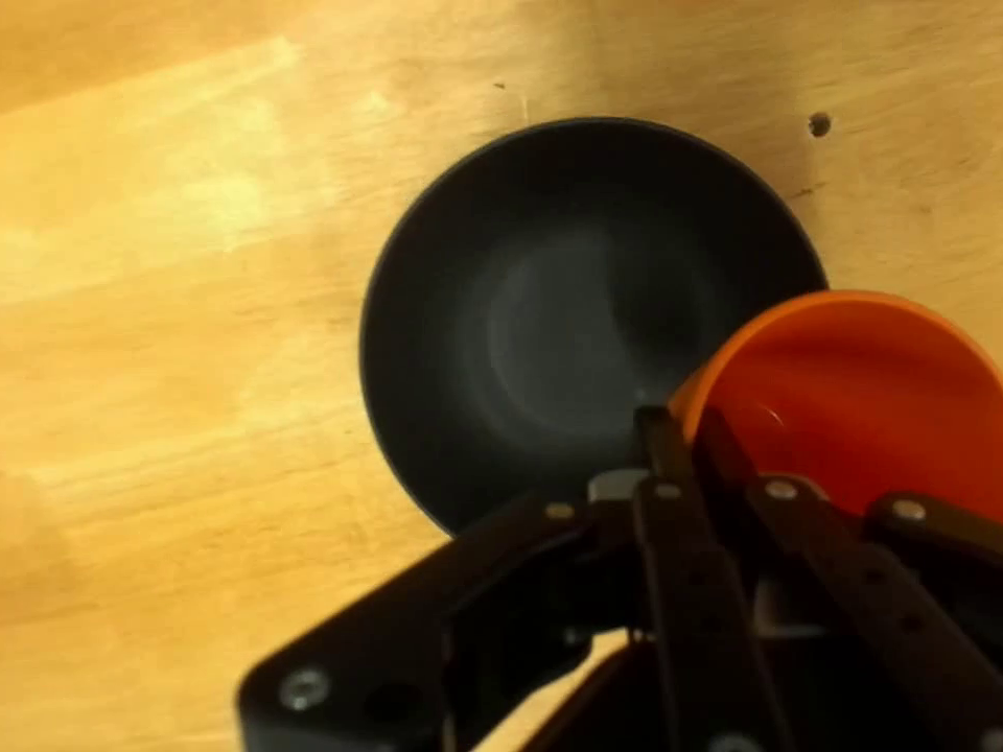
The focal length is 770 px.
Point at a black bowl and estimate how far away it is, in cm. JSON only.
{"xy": [599, 243], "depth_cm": 33.0}
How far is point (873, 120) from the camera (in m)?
0.320
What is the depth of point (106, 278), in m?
0.355
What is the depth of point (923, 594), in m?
0.093
